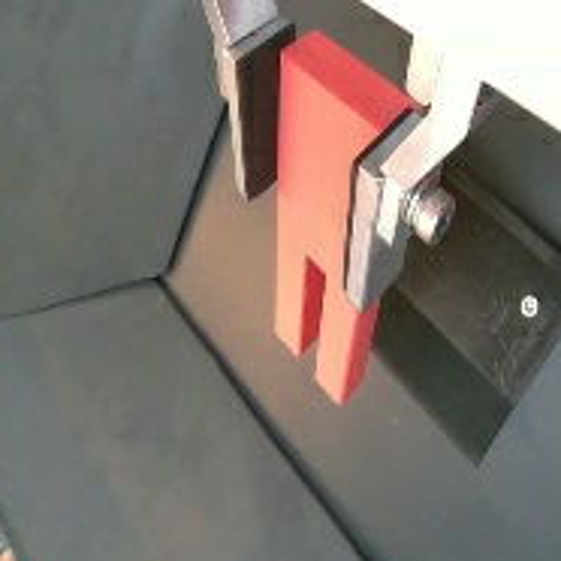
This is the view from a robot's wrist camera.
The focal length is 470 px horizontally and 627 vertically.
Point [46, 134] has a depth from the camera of 41.1 cm.
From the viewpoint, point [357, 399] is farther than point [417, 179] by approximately 26.2 cm.
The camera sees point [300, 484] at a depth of 38.6 cm.
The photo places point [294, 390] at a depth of 39.8 cm.
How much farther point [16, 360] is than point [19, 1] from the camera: 7.9 cm.
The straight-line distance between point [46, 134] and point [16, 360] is 16.6 cm.
